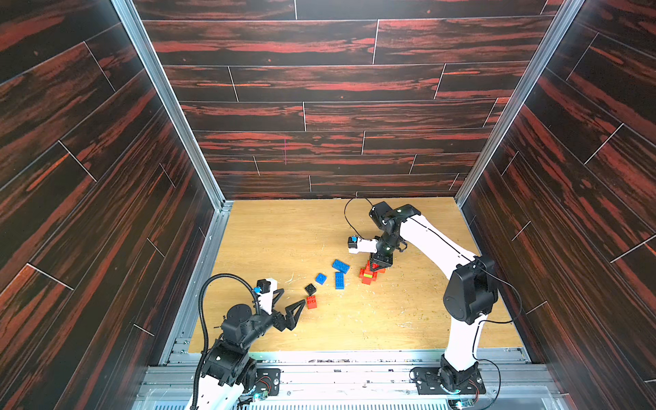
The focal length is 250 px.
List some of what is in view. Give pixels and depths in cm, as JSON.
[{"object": "aluminium front base rails", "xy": [310, 379], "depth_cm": 76.5}, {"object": "small blue square brick", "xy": [320, 278], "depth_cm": 95.4}, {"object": "black square brick", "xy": [310, 289], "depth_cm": 92.4}, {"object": "red tall square brick", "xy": [312, 301], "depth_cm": 87.8}]
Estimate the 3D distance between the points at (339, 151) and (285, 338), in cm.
73.5
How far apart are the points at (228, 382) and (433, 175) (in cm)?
109.4
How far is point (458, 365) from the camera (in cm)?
64.6
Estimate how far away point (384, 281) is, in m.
0.967
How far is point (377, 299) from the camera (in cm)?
92.1
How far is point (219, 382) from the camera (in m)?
0.547
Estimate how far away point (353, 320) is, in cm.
87.0
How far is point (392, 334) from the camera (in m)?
0.846
